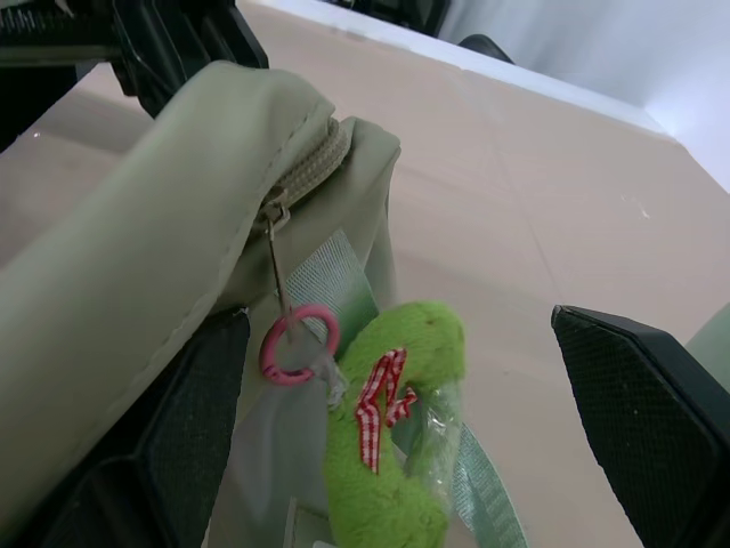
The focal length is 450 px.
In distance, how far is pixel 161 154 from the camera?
0.238 ft

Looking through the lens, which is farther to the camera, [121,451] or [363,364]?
[363,364]

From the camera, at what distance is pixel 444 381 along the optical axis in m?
0.141

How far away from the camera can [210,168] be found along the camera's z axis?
0.247 feet

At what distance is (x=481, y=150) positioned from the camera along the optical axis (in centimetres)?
45.4

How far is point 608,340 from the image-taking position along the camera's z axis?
79 millimetres

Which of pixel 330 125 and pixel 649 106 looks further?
pixel 649 106

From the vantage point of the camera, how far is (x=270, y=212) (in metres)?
0.098

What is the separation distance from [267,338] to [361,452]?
4.2 centimetres

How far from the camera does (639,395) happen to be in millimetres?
70

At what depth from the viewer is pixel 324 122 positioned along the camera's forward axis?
0.328ft

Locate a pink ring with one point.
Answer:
(300, 343)

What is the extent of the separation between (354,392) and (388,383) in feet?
0.033

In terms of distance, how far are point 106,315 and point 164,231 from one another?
0.051ft

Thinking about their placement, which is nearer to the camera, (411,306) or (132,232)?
(132,232)

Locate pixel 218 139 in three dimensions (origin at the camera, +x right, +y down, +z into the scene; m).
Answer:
(-0.025, -0.023, 0.078)

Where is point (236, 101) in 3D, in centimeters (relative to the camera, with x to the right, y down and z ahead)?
(-2.3, -3.2, 8.3)

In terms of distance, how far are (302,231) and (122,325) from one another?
5.5cm
